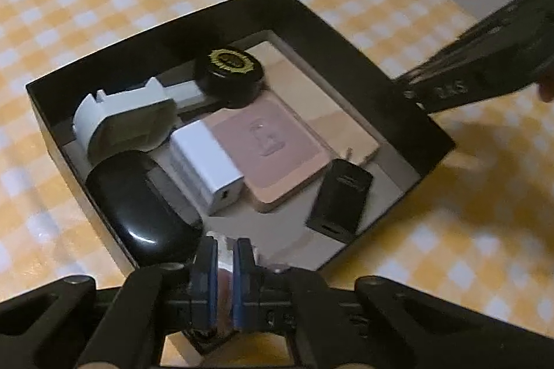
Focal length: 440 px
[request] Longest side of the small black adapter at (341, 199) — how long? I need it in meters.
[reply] 0.048
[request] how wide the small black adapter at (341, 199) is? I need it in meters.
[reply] 0.032
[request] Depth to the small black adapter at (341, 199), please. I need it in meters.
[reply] 0.257
